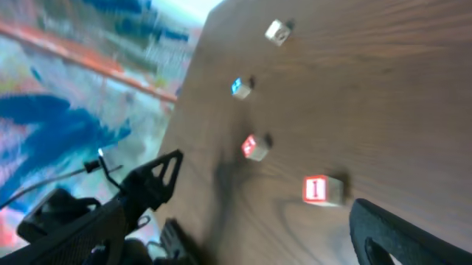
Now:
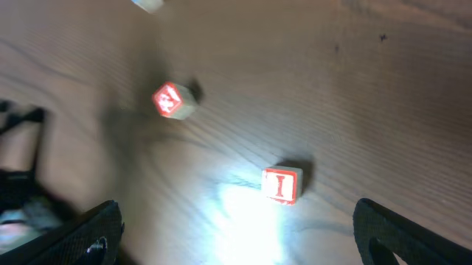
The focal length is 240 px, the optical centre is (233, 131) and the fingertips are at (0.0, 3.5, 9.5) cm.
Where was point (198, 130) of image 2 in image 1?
[269, 166]
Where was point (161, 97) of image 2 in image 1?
[246, 145]
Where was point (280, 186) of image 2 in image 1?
[315, 189]
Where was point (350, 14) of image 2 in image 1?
[361, 63]
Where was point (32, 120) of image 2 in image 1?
[175, 156]
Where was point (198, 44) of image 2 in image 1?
[270, 111]
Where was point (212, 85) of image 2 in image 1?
[278, 134]
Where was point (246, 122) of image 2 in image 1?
[300, 153]
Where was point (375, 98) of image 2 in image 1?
[387, 113]
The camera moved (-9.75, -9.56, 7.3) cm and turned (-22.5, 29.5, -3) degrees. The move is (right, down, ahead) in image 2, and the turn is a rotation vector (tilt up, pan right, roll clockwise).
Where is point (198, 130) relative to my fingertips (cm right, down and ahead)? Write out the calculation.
In image 1: (269, 166)
Lens distortion: small
Without the rotation = (269, 166) rotated by (22.5, -29.5, 3) degrees = (139, 66)
Shift in y = 66 - 130 = -64 px
Pixels from centre = 66 - 131 = -65 px
Depth = (focal length * move down - pixels from centre * move ahead) / shift = (240 * (-9.56) - (-65) * 7.3) / (-64) = (-2294.4 - (-474.5)) / (-64) = -1819.9 / (-64) = 28.4 cm
Right of the camera = (x - centre x) * depth / focal length = (198 - 233) * 28.4 / 240 = -4.1 cm
Down from the camera = (y - centre y) * depth / focal length = (130 - 131) * 28.4 / 240 = -0.1 cm
From the fingertips = (right, down, depth) - fingertips = (-4.1, -0.1, 28.4) - (0.0, 3.5, 9.5) = (-4.1, -3.6, 18.9) cm
If I closed now, would that point be between the fingertips? no
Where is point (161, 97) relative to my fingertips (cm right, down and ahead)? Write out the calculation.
In image 1: (246, 145)
Lens distortion: small
Without the rotation = (246, 145) rotated by (22.5, -29.5, 3) degrees = (111, 38)
Shift in y = 38 - 97 = -59 px
Pixels from centre = 38 - 131 = -93 px
Depth = (focal length * move down - pixels from centre * move ahead) / shift = (240 * (-9.56) - (-93) * 7.3) / (-59) = (-2294.4 - (-678.9)) / (-59) = -1615.5 / (-59) = 27.4 cm
Right of the camera = (x - centre x) * depth / focal length = (161 - 233) * 27.4 / 240 = -8.2 cm
Down from the camera = (y - centre y) * depth / focal length = (97 - 131) * 27.4 / 240 = -3.9 cm
From the fingertips = (right, down, depth) - fingertips = (-8.2, -3.9, 27.4) - (0.0, 3.5, 9.5) = (-8.2, -7.4, 17.9) cm
If I closed now, would that point be between the fingertips? no
